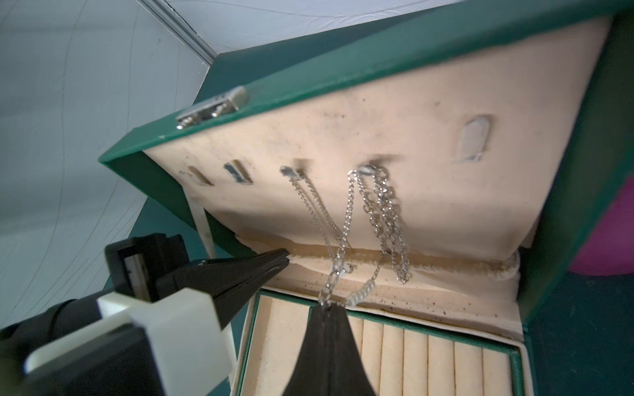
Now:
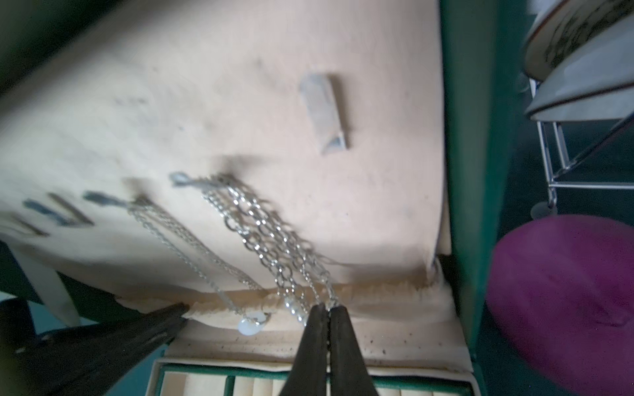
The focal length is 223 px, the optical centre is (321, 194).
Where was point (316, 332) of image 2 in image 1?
on the gripper
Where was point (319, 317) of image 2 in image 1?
on the gripper
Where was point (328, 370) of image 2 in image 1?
on the gripper
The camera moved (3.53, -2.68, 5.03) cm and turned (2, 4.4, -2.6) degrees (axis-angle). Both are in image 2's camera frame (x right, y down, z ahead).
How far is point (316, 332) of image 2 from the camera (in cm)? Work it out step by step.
Same point in image 1: it moves with the camera, so can't triangulate
Depth by eye ≈ 8.0 cm
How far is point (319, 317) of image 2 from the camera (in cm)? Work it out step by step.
Same point in image 1: it moves with the camera, so can't triangulate
Depth by eye ≈ 8.9 cm
